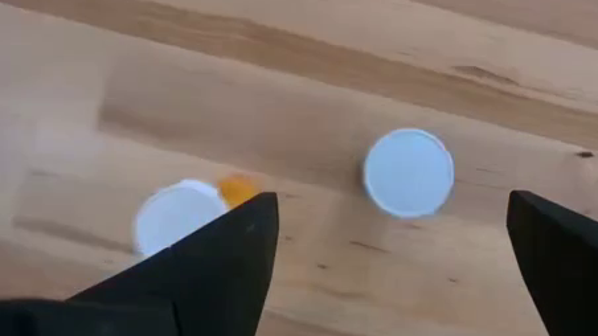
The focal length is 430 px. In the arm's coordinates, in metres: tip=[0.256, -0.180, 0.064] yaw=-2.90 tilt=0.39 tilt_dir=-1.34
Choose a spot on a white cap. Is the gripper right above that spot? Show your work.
White cap: at (185, 205)
Going straight down, the gripper lands at: (381, 185)
Offset right in the image ≈ -0.059 m
Offset up in the image ≈ -0.001 m
Image right, in the arm's axes = (cos(yaw), sin(yaw)) = (cos(-2.90), sin(-2.90)) = (-0.971, -0.239)
Image up, in the arm's axes = (-sin(yaw), cos(yaw)) = (0.239, -0.971)
Move = offset right · image right + offset up · image up = -0.059 · (-0.971, -0.239) + (-0.001) · (0.239, -0.971) = (0.057, 0.015) m
New position = tip + move = (0.256, -0.180) + (0.057, 0.015) = (0.313, -0.165) m
Distance to move = √(0.057² + 0.015²) = 0.059 m
Lined up (within 0.02 m)? 0.059 ≥ 0.02, so no
